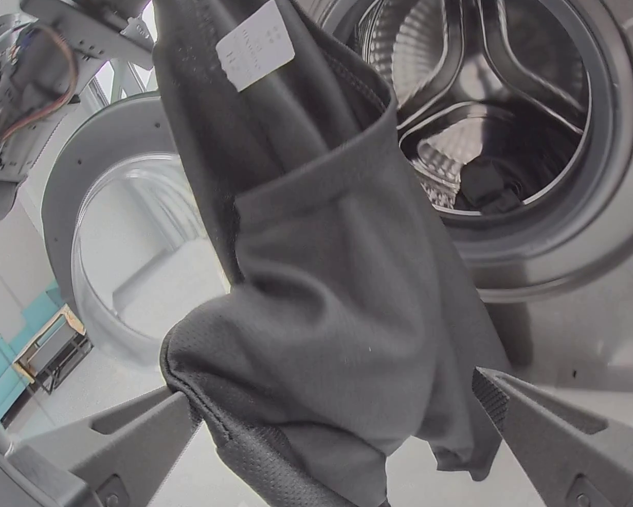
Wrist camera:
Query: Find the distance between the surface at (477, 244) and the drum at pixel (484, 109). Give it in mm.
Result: 305 mm
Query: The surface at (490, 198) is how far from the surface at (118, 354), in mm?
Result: 618 mm
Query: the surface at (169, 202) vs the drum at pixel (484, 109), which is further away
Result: The drum at pixel (484, 109)
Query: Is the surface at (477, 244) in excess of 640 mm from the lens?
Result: No
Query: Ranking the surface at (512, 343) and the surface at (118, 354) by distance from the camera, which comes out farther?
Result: The surface at (118, 354)
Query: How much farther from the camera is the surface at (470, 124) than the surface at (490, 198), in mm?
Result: 148 mm
